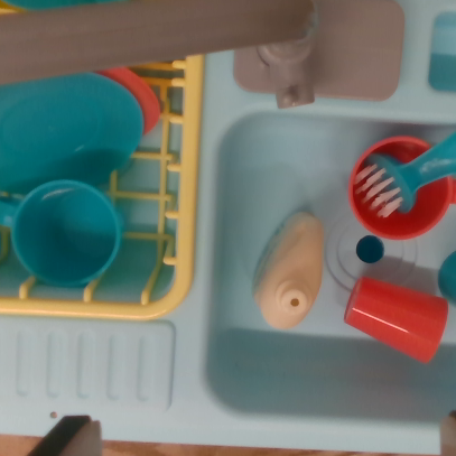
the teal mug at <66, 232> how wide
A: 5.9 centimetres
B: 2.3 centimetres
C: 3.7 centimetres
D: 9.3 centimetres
A
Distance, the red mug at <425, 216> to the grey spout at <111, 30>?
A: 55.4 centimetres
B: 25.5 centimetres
B
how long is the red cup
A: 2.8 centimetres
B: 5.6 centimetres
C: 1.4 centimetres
B
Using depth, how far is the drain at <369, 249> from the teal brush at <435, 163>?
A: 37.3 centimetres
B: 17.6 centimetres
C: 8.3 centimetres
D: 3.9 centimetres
C
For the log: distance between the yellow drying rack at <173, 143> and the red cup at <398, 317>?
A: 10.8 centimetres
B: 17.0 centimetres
B
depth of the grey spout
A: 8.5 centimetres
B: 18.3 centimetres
B
